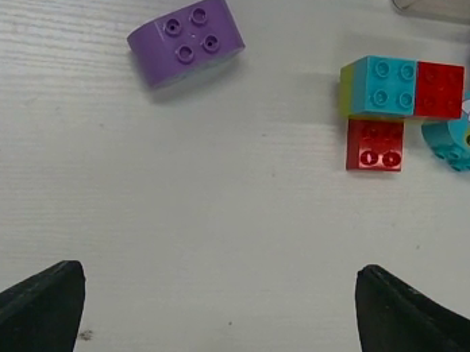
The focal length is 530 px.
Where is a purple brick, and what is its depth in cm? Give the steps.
Position in the image: (193, 38)
Endpoints: (138, 60), (234, 22)
Size in the image = √((234 - 138)² + (60 - 22)²) = 103 px
Actual size ≈ 5.9 cm
Distance from the camera = focal length · actual size / size in the image = 530 · 5.9 / 103 = 30.4 cm
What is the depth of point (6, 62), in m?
0.309
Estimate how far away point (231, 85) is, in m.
0.339
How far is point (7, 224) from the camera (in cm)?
31.4
